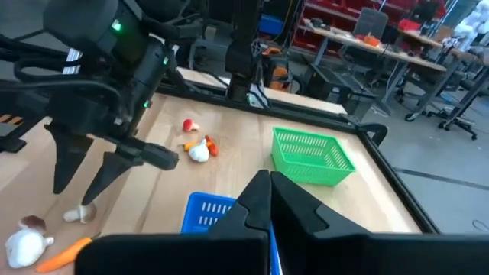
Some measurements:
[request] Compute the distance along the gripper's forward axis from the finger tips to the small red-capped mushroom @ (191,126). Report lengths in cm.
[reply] 39.5 cm in the pointing direction.
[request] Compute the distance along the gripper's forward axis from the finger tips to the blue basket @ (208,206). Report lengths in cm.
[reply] 18.8 cm in the pointing direction.
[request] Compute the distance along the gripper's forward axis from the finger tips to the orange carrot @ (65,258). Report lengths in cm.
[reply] 11.1 cm in the pointing direction.
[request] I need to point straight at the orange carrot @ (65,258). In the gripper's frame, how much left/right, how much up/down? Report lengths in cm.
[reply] Move the gripper 20.9 cm left and 16.2 cm down.
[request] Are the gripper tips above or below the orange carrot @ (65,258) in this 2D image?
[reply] The gripper tips appear above the orange carrot @ (65,258) in the 2D image.
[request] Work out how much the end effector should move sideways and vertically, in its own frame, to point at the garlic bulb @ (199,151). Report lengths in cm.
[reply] In the end effector's frame, pointing the fingers straight at the garlic bulb @ (199,151) calls for a shift of 9.4 cm left and 12.3 cm down.
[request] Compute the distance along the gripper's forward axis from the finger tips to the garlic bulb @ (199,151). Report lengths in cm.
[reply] 31.7 cm in the pointing direction.
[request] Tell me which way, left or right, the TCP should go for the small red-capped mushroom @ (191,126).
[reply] That's left.
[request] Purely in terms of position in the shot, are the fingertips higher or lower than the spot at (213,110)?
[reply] In the shot, the fingertips appear lower than the spot at (213,110).
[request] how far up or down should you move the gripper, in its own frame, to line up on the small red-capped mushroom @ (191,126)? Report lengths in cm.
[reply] The gripper should go 10.0 cm down.
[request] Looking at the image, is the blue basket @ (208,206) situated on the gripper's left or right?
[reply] Looks like left.
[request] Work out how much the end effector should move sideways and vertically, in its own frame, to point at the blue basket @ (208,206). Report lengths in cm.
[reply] In the end effector's frame, pointing the fingers straight at the blue basket @ (208,206) calls for a shift of 6.2 cm left and 14.8 cm down.
